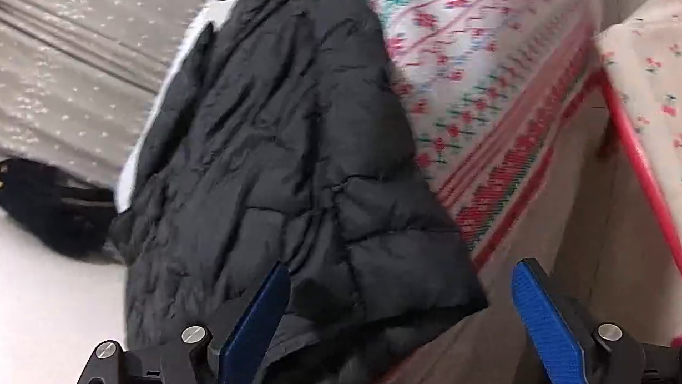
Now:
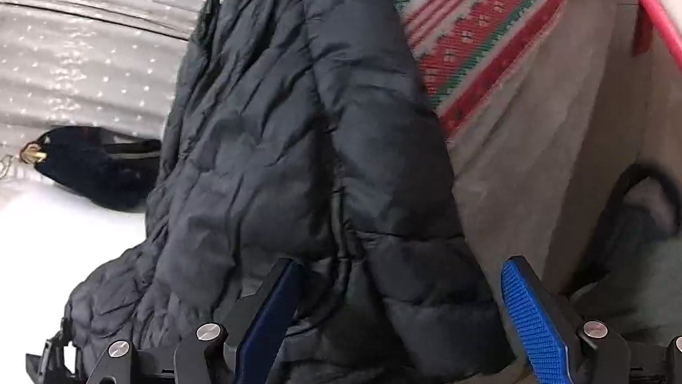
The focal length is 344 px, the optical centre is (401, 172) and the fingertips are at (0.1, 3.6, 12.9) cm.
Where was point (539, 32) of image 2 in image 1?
[530, 198]
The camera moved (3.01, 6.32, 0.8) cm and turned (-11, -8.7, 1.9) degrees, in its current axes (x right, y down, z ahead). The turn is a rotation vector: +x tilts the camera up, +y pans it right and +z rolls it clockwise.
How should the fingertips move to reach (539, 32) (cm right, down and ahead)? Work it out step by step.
In image 1: (530, 198)
Lens distortion: too large to triangulate
Depth by eye ≈ 19.5 cm
Right of the camera ≈ 8.9 cm
Down from the camera ≈ -9.0 cm
From the fingertips = (right, down, depth) - fingertips = (8.9, -9.0, 19.5) - (0.1, 3.6, 12.9) = (8.8, -12.6, 6.6) cm
If I closed now, would that point be between the fingertips? no
